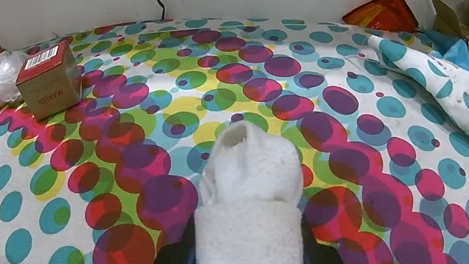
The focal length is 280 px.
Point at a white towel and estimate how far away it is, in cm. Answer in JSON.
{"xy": [249, 246], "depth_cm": 8.3}
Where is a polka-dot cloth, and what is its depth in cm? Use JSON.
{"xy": [427, 181], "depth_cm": 14.6}
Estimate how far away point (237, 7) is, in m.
0.280
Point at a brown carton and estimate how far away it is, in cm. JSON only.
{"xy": [50, 80], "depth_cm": 17.0}
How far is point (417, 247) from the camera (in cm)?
12.0
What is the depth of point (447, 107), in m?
0.165
